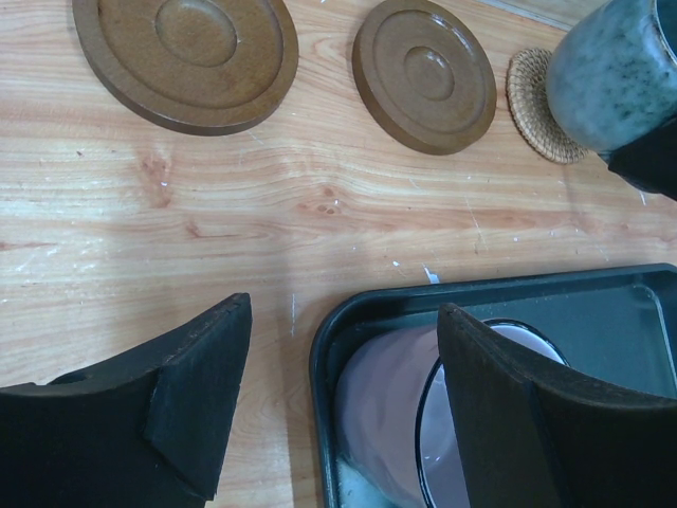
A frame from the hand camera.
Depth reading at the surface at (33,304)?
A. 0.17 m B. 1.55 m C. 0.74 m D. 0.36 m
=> A.
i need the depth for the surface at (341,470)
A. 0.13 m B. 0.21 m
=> B.
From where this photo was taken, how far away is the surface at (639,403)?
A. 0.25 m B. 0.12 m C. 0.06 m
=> C.
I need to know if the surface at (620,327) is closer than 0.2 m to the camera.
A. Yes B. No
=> B.
